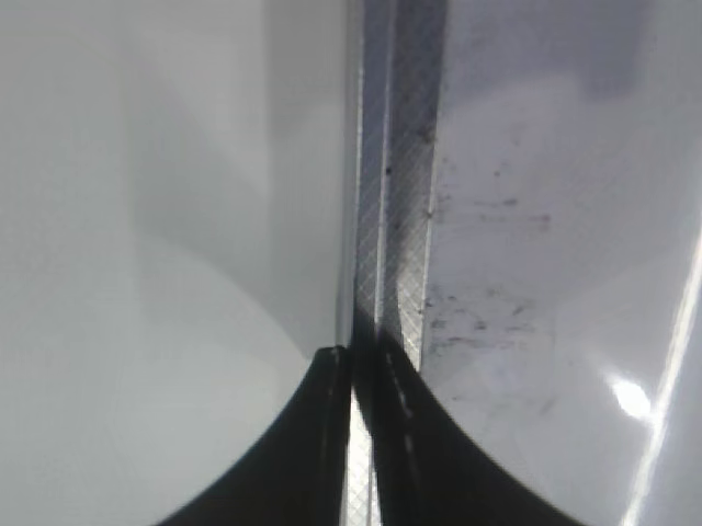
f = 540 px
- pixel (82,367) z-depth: 0.114 m
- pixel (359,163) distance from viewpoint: 0.108 m
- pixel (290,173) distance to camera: 0.106 m
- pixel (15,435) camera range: 0.118 m
